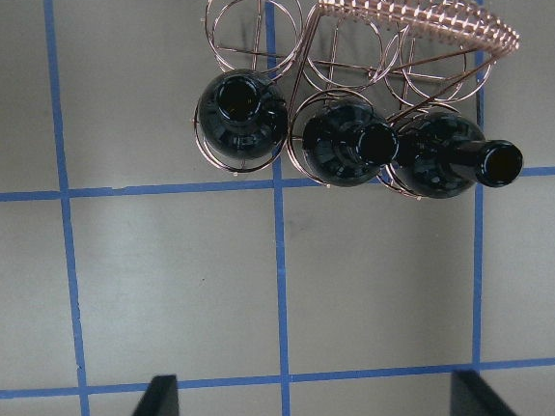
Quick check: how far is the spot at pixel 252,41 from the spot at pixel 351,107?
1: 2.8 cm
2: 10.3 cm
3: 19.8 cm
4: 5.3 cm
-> 3
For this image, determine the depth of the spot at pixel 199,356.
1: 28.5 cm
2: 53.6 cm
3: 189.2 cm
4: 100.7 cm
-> 2
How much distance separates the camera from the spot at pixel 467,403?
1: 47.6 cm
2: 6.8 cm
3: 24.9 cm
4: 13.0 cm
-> 4
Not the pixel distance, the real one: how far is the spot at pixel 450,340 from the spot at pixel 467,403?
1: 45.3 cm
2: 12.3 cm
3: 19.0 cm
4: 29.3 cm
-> 1
